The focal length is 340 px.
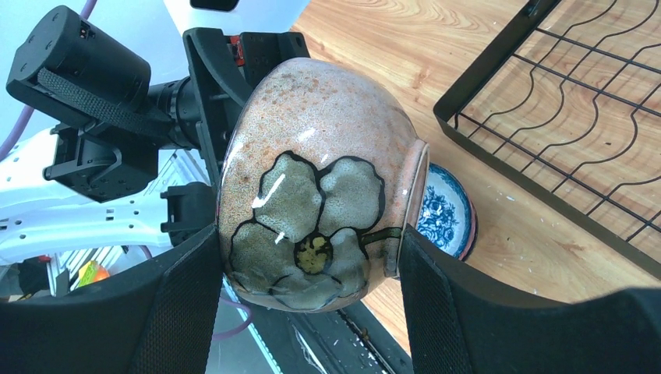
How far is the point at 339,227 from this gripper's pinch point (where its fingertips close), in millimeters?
26

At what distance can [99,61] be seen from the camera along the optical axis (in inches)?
8.47

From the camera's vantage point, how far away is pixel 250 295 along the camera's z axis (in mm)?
138

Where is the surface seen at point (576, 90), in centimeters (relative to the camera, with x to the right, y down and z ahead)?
(27.8, -10.5, 37.1)

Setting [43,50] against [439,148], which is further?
[439,148]

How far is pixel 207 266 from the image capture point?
0.115 m

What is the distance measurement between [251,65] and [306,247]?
15.2 cm

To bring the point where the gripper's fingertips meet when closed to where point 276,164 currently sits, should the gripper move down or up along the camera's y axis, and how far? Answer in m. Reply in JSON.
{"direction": "up", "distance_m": 0.027}

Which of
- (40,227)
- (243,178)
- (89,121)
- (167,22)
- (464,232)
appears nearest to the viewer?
(243,178)

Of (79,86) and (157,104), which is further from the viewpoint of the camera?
(157,104)

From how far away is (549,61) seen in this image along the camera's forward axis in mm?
395

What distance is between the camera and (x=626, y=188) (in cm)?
32.4

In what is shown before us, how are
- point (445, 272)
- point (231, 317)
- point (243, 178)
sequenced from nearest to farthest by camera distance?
1. point (445, 272)
2. point (243, 178)
3. point (231, 317)

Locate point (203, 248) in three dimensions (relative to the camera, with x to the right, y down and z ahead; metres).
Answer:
(-0.042, 0.021, 0.113)

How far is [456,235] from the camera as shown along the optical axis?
33.3cm

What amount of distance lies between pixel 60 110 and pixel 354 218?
0.226 metres

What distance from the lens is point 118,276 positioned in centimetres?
8.7

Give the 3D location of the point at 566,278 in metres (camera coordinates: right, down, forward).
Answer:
(0.236, 0.093, 0.328)

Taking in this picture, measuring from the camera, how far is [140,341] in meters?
0.075

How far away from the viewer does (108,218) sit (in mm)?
404

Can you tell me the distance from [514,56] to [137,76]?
414mm

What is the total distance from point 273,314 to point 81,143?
0.330 meters

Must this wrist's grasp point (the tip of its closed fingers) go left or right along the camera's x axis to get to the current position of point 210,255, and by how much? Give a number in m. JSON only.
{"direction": "left", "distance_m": 0.035}

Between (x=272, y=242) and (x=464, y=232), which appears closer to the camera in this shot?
(x=272, y=242)

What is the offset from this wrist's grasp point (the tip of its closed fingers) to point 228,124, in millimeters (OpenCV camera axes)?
(-54, -57, 55)

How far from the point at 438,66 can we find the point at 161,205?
0.419 metres

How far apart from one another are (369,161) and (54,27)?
0.222 meters
